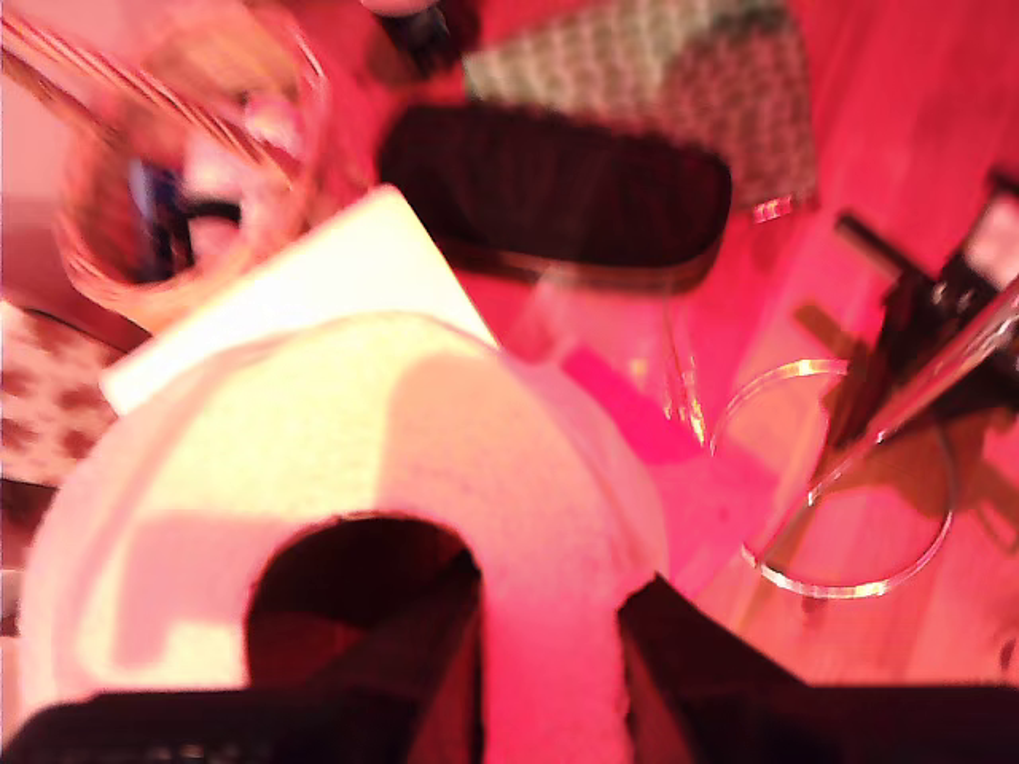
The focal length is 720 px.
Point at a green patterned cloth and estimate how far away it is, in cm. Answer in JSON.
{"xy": [709, 72], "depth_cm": 48.2}
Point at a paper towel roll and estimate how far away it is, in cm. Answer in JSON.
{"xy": [366, 414], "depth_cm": 10.4}
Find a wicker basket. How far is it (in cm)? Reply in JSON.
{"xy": [217, 54], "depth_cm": 49.5}
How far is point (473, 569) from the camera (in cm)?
10.9
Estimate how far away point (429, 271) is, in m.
0.430
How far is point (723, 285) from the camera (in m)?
0.473
